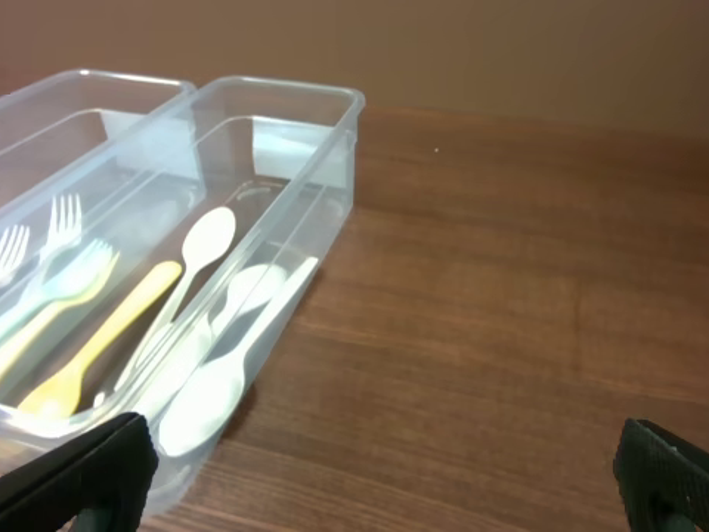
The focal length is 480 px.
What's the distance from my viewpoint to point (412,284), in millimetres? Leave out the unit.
349
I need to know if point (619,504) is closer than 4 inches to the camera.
No.
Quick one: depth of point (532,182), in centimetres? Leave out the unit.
45.3
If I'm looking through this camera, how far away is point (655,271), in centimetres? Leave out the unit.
35.5
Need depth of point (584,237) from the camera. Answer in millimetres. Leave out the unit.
388
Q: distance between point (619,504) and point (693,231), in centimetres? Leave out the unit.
27.5
